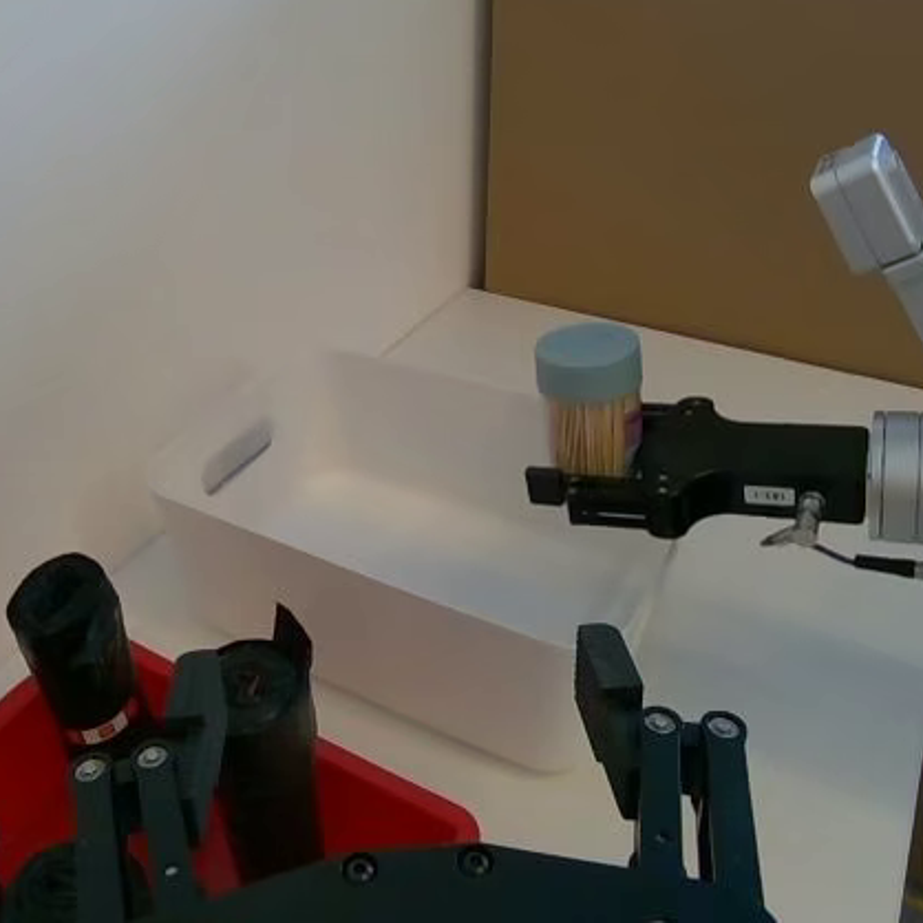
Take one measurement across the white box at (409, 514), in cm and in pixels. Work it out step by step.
Real size ≈ 21.7 cm
Edges: (340, 685), (465, 381)
Size in the image = √((465 - 340)² + (685 - 381)²) = 329 px
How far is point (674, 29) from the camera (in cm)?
77.2
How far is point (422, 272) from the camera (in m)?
0.905
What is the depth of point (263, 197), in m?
0.661
